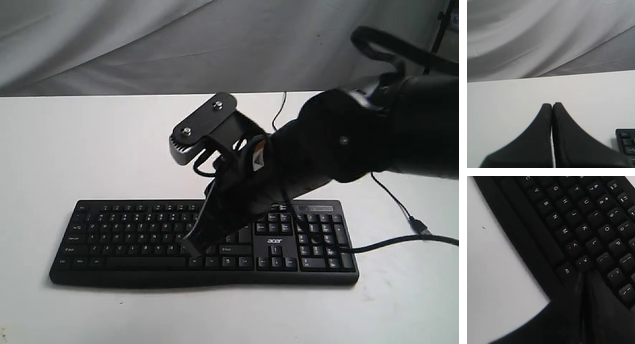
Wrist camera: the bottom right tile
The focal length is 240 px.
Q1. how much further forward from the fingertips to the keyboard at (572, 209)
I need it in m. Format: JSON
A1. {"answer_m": 0.155}

